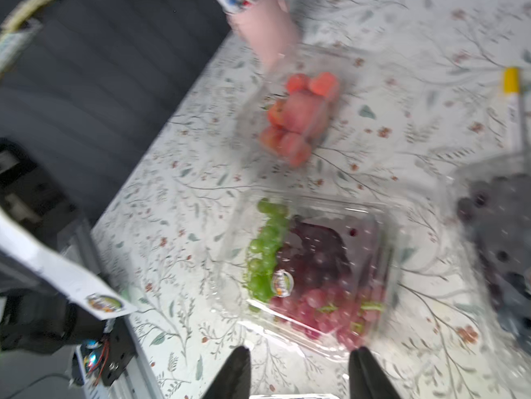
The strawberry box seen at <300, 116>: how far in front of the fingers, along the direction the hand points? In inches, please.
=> The strawberry box seen at <300, 116> is 13.3 in ahead.
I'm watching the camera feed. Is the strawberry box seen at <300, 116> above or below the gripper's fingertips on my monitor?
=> The strawberry box seen at <300, 116> appears above the gripper's fingertips in the shot.
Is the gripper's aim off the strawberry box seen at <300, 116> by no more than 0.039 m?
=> yep
